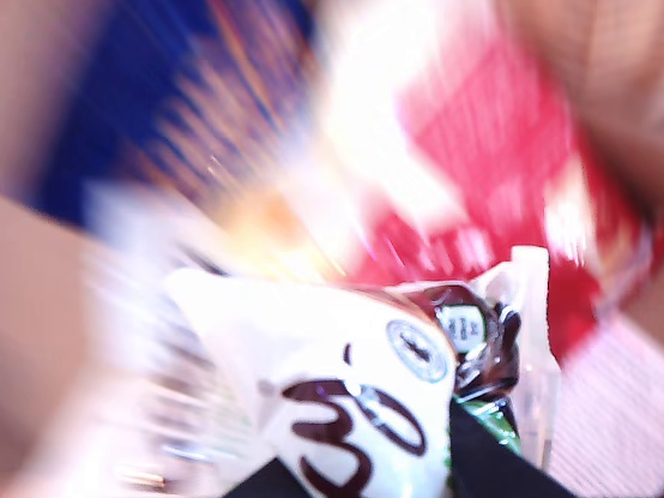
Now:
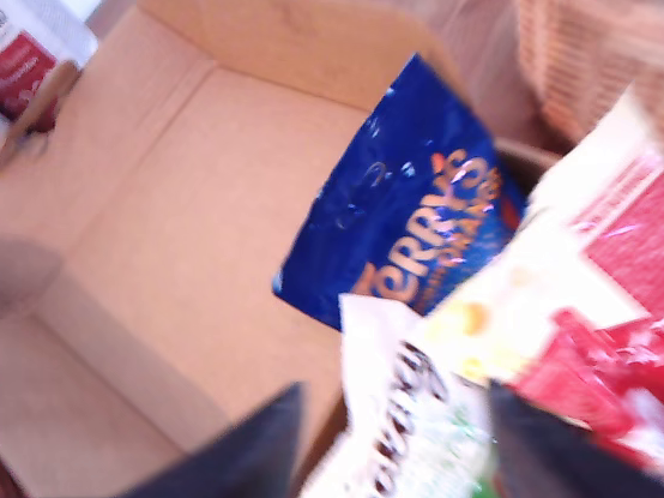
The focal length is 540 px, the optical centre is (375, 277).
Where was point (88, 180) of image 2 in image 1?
out of view
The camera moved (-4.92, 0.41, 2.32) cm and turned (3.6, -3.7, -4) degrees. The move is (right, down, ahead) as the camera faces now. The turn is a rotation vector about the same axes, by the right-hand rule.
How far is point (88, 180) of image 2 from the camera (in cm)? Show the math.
In image 1: out of view, so can't triangulate
Estimated depth ≈ 33.0 cm
